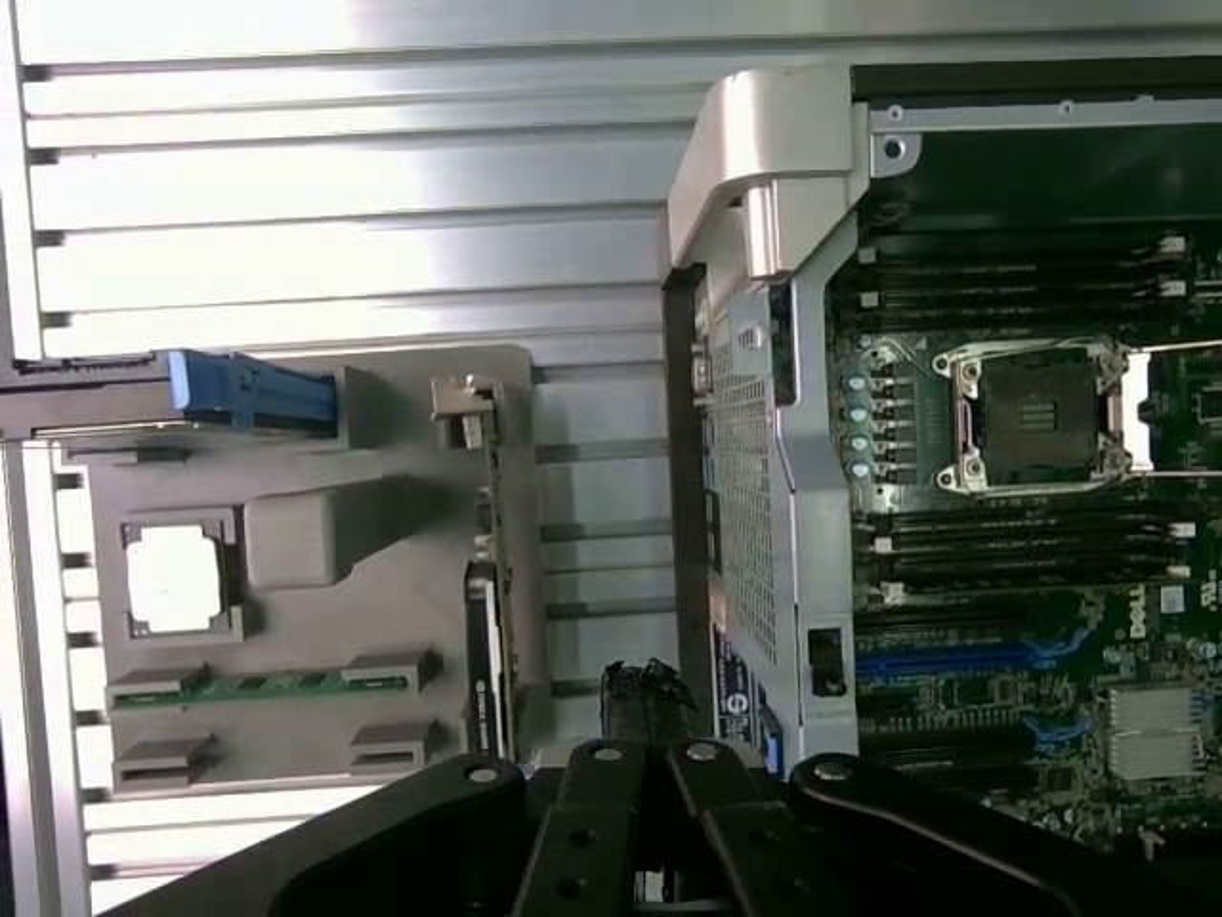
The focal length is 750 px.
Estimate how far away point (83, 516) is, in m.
0.370
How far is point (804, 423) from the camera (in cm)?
22.6
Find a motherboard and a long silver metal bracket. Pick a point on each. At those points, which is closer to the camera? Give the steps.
Motherboard: pixel (1024, 383), depth ≈ 36.2 cm
Long silver metal bracket: pixel (778, 144), depth ≈ 20.9 cm
Depths: 20.9 < 36.2
Closer: long silver metal bracket
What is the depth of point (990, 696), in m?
0.369
